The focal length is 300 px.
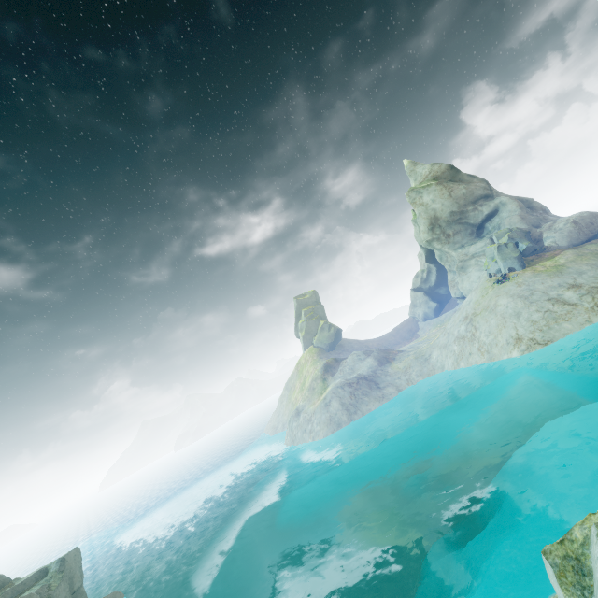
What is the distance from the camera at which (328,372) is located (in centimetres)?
5066

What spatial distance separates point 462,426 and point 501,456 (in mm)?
4010

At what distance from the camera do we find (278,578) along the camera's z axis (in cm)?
2923

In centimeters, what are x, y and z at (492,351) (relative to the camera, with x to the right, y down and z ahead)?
(2069, 563, 3191)

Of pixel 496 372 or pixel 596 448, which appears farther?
pixel 496 372

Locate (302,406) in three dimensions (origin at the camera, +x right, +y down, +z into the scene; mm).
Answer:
(533, 17584, 48719)

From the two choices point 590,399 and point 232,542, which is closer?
point 590,399

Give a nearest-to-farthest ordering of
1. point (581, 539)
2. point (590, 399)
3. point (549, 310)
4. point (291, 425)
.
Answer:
point (581, 539), point (590, 399), point (549, 310), point (291, 425)

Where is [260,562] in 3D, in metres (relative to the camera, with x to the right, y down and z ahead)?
(-4.18, 28.44, 32.22)

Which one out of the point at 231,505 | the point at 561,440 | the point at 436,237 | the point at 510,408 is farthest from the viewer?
the point at 231,505

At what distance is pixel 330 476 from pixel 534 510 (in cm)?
2434

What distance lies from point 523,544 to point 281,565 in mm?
26837

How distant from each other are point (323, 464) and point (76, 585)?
24536mm

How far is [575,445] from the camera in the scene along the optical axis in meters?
15.1

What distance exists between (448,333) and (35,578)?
49305 mm

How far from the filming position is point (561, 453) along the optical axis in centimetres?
1509

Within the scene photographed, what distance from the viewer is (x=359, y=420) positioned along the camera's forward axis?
3859 centimetres

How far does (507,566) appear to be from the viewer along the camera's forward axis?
11.1 metres

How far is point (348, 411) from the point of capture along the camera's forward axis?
4012 cm

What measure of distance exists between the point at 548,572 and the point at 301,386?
60741mm

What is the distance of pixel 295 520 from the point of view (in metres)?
31.1

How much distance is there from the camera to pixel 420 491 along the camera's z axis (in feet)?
80.5
